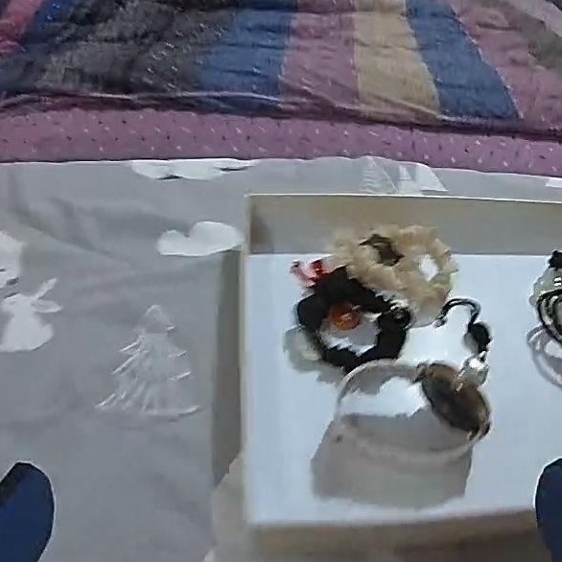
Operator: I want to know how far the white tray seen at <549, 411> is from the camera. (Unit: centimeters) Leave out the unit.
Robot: 31.5
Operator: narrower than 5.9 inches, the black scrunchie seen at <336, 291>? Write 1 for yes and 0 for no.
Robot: 1
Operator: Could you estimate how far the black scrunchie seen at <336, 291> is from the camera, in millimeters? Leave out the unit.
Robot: 351
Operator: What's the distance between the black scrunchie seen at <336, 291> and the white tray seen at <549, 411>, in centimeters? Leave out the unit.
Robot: 14.5
